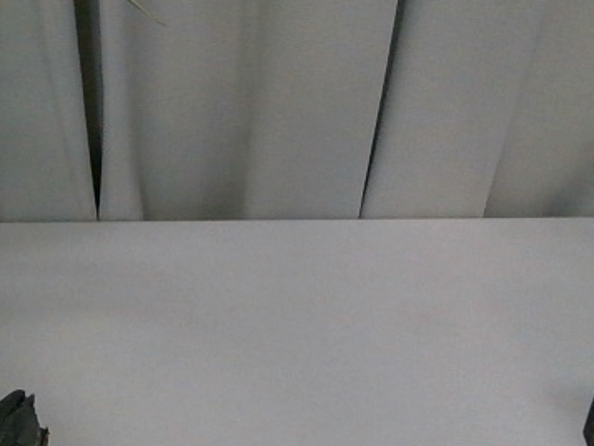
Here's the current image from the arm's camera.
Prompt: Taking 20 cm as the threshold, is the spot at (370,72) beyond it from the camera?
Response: Yes

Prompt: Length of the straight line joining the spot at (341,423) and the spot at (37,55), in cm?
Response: ~30.0 cm

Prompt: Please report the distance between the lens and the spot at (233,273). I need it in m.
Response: ~0.470 m

